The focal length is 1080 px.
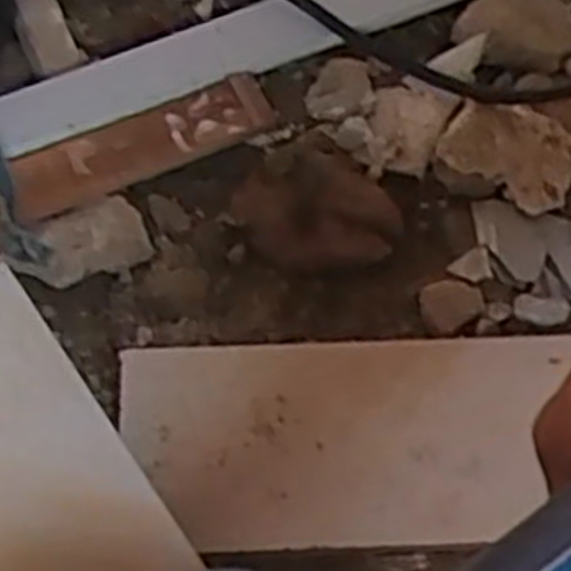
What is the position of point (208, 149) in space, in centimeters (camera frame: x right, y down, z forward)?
(-3.1, -5.6, 44.2)

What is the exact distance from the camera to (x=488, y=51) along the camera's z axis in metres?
0.476

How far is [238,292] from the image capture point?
0.415 metres

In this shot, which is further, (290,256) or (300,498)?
(290,256)

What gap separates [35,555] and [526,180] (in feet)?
0.820

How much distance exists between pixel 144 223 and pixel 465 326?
0.428 ft

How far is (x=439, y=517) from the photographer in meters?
0.359

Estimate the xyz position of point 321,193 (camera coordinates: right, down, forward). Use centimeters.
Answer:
(1.4, -3.5, 41.4)

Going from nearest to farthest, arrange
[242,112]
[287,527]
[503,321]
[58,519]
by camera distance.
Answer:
[58,519] → [287,527] → [503,321] → [242,112]

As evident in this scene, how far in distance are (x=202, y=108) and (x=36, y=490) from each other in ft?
0.674

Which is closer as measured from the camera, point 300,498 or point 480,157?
point 300,498

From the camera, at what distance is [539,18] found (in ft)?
1.622

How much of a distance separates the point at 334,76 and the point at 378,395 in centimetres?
14.6

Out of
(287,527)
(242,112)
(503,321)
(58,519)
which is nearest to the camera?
(58,519)

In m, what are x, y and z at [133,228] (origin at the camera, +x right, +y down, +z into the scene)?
(-0.059, -0.022, 0.421)

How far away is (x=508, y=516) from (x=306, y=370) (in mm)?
84

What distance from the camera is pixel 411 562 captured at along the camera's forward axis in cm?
36.1

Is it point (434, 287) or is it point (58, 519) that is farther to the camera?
point (434, 287)

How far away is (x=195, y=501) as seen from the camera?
358 mm

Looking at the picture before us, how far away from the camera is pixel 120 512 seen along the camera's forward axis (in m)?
0.280

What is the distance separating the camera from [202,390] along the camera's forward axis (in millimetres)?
379

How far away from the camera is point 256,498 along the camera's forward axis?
0.360 meters

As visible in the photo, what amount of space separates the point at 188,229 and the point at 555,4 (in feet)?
0.692
